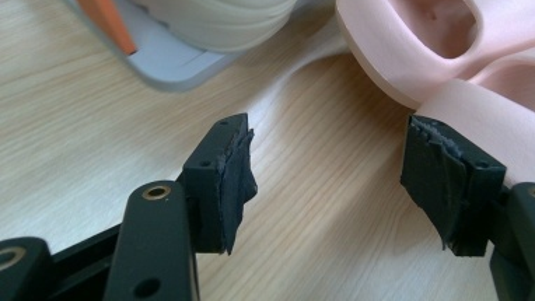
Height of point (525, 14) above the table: 100 millimetres
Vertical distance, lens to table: 172 millimetres
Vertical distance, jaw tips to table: 79 millimetres
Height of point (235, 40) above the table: 27 millimetres
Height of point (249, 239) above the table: 0 millimetres
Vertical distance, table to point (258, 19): 44 millimetres
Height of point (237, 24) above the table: 40 millimetres
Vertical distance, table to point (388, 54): 62 millimetres
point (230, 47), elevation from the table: 20 millimetres
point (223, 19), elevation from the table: 41 millimetres
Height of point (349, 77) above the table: 0 millimetres
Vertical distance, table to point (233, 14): 45 millimetres
